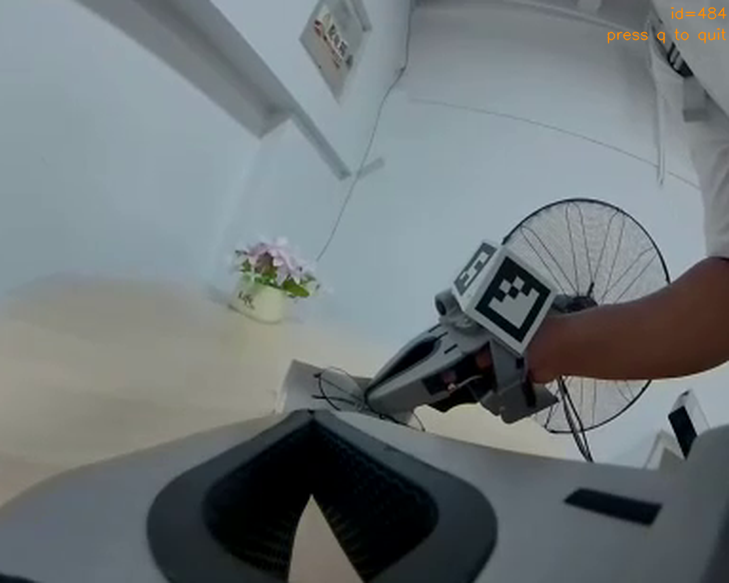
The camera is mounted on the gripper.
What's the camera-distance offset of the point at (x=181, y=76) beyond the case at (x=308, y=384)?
about 0.334 m
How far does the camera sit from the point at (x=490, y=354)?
about 0.238 m
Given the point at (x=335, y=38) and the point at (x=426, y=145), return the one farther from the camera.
the point at (x=426, y=145)
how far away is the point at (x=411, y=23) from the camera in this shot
about 1.648 m
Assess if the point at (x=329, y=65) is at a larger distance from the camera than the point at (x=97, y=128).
yes
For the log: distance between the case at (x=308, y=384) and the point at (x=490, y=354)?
about 0.183 m
